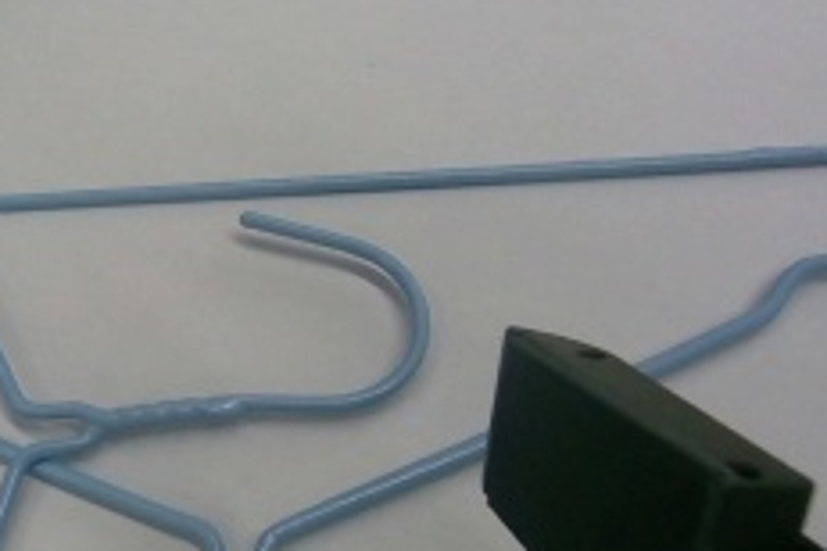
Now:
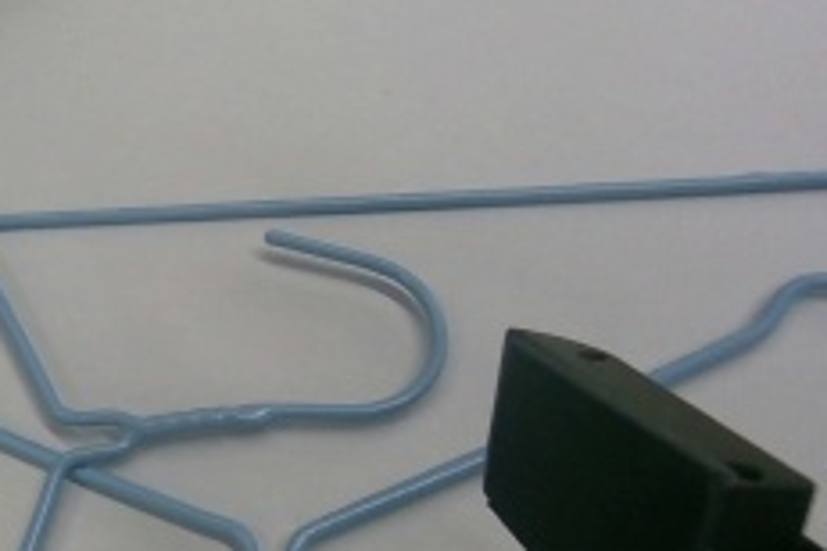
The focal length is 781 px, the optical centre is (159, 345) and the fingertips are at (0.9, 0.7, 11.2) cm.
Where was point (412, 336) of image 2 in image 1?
[393, 323]
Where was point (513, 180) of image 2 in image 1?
[503, 158]
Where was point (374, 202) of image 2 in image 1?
[356, 181]
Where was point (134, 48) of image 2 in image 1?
[110, 22]
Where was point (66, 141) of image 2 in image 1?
[37, 120]
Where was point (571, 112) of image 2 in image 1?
[565, 86]
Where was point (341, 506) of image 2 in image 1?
[315, 503]
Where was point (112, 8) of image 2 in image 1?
out of view
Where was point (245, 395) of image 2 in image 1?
[215, 386]
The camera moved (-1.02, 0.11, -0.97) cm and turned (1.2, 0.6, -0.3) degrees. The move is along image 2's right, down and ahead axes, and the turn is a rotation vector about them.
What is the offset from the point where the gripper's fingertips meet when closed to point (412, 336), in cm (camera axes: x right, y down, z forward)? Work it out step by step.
Same point in image 1: (393, 323)
Lens distortion: small
With the camera's turn undone = (393, 323) rotated by (-1.2, -0.6, 0.3) degrees = (384, 341)
Disparity in x = 384 - 412 = -28 px
Pixels from centre = 384 - 159 = 225 px
Depth = (focal length * move right - pixels from centre * move ahead) / disparity = (781 * (-1.02) - 225 * (-0.97)) / (-28) = (-796.62 - (-218.25)) / (-28) = -578.37 / (-28) = 20.7 cm
Right of the camera = (x - centre x) * depth / focal length = (412 - 159) * 20.7 / 781 = 6.7 cm
Down from the camera = (y - centre y) * depth / focal length = (336 - 345) * 20.7 / 781 = -0.2 cm
Offset = (right, down, depth) - fingertips = (6.7, -0.2, 20.7) - (0.9, 0.7, 11.2) = (5.8, -0.9, 9.5) cm
Between the fingers? no
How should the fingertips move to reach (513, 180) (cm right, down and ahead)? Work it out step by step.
Same point in image 1: (503, 158)
Lens distortion: small
With the camera's turn undone = (503, 158) rotated by (-1.2, -0.6, 0.3) degrees = (493, 178)
Disparity in x = 493 - 513 = -20 px
Pixels from centre = 493 - 159 = 334 px
Depth = (focal length * move right - pixels from centre * move ahead) / disparity = (781 * (-1.02) - 334 * (-0.97)) / (-20) = (-796.62 - (-323.98)) / (-20) = -472.64 / (-20) = 23.6 cm
Right of the camera = (x - centre x) * depth / focal length = (513 - 159) * 23.6 / 781 = 10.7 cm
Down from the camera = (y - centre y) * depth / focal length = (180 - 345) * 23.6 / 781 = -5.0 cm
Offset = (right, down, depth) - fingertips = (10.7, -5.0, 23.6) - (0.9, 0.7, 11.2) = (9.8, -5.7, 12.4) cm
Between the fingers? no
